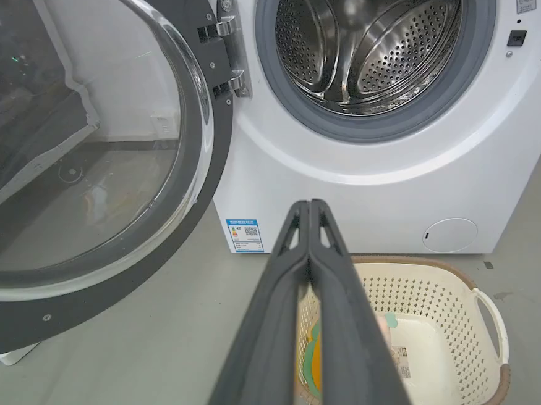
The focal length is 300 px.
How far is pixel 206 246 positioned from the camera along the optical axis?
2.685ft

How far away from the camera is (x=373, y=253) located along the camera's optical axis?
68.0 cm

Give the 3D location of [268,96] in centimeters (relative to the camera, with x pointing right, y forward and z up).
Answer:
(-0.4, 48.9, 17.2)

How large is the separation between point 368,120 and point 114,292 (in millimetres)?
450

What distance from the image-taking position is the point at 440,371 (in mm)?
485

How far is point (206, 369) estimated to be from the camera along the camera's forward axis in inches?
22.80

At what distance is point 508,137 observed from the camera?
433 mm

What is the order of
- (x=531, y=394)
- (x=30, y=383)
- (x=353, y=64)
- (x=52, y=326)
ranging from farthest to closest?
(x=353, y=64), (x=30, y=383), (x=531, y=394), (x=52, y=326)

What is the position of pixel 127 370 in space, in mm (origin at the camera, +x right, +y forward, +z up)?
(-265, 609, -314)

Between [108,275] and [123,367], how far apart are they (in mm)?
406

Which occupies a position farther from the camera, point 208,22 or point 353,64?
point 353,64

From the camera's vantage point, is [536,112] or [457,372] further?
[457,372]

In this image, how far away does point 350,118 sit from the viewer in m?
0.510

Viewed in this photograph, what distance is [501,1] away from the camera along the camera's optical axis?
0.337 meters

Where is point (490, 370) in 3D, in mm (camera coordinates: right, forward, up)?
(297, 371, -231)

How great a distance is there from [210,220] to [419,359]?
0.621 meters

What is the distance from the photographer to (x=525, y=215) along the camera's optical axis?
71.3 centimetres

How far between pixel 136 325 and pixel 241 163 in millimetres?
413

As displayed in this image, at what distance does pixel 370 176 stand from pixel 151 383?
0.547 metres

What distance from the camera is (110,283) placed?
1.305 feet

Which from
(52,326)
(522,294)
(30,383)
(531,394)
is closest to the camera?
(52,326)

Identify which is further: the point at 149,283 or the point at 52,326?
the point at 149,283

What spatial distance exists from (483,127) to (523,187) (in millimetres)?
159
